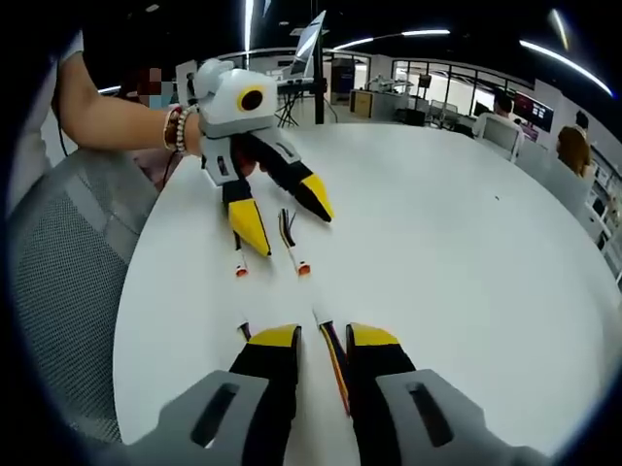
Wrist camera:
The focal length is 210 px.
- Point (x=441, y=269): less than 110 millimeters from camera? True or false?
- false
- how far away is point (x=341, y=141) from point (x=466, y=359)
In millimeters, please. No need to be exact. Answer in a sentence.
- A straight line from point (x=466, y=359) to point (x=341, y=141) would be 466 millimeters long.
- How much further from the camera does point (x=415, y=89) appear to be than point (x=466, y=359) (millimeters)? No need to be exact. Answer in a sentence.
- Point (x=415, y=89) sits deeper in the scene than point (x=466, y=359), by 3839 millimeters.
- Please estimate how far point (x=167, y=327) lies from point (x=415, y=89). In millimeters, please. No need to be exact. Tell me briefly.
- From point (x=167, y=327) to point (x=415, y=89) it is 6095 millimeters.
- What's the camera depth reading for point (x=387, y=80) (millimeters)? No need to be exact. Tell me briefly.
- The scene depth at point (x=387, y=80) is 3917 millimeters.
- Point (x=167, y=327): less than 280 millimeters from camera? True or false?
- true
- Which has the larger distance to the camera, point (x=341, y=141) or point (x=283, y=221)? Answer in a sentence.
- From the camera's viewpoint, the farther of point (x=341, y=141) and point (x=283, y=221) is point (x=341, y=141).
